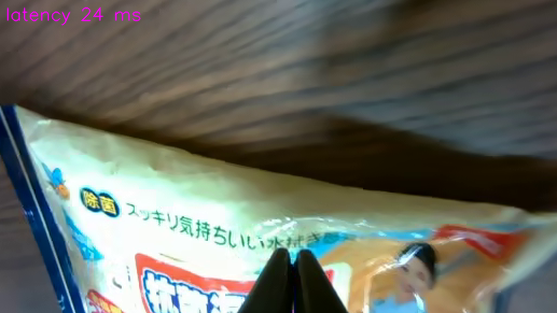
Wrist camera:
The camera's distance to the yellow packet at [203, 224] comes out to 14.6 cm.
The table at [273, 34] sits 11.4 cm from the camera.
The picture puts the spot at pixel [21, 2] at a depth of 13.5 cm.
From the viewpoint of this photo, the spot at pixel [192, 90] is 13.6 cm away.
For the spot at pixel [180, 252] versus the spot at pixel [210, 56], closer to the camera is the spot at pixel [210, 56].
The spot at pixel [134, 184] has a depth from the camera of 14.9 cm.
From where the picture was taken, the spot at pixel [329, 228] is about 13.3 cm away.
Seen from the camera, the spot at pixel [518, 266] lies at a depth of 12.2 cm.
